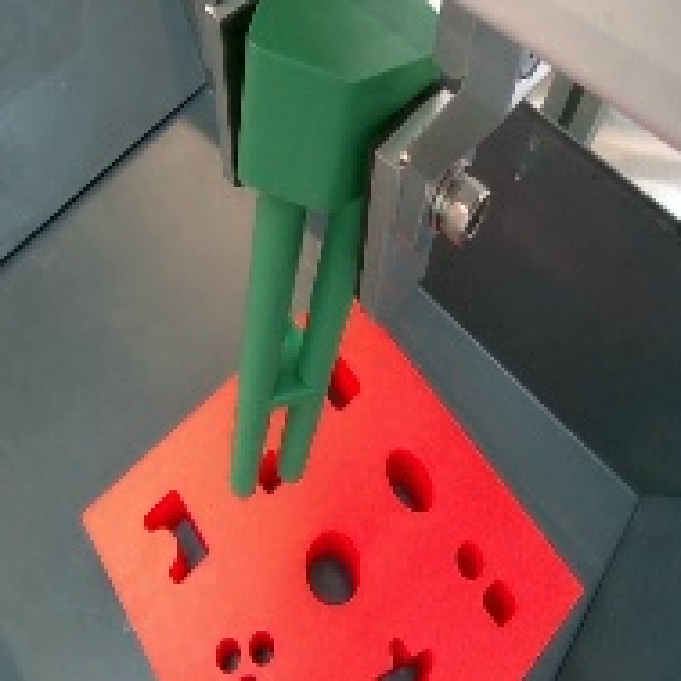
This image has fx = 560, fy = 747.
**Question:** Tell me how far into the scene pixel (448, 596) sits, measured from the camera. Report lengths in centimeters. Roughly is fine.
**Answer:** 36 centimeters.

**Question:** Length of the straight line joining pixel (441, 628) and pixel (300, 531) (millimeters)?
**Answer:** About 97 millimeters, straight-line.

